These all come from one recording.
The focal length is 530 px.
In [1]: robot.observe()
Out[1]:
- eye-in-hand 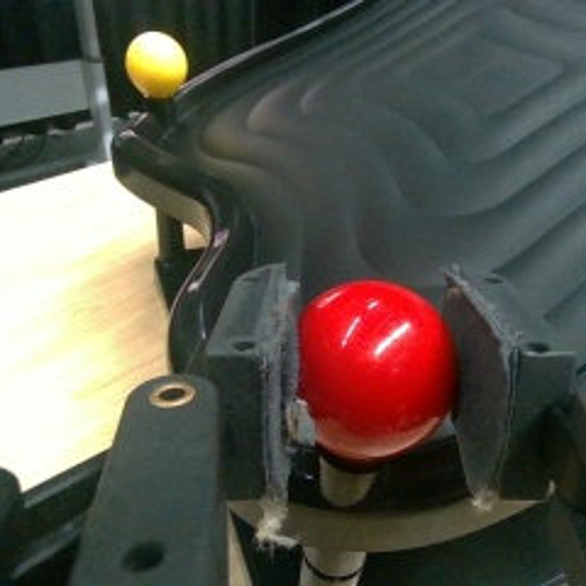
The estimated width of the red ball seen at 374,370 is 3 centimetres.
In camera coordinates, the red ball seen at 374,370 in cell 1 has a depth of 9 centimetres.
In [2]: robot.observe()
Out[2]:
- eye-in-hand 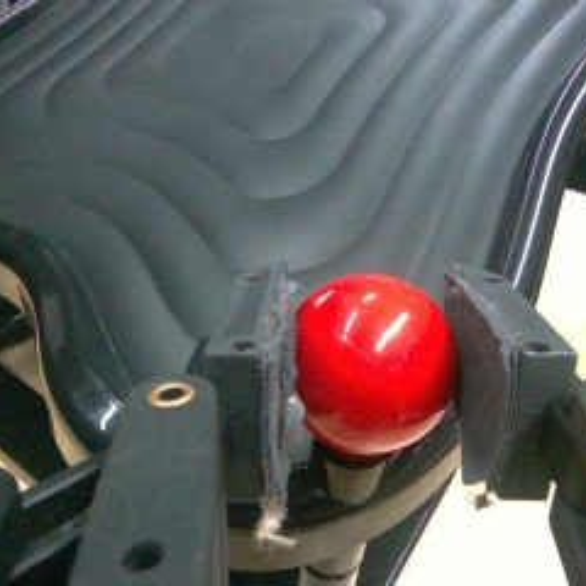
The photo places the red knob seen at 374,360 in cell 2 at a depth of 9 centimetres.
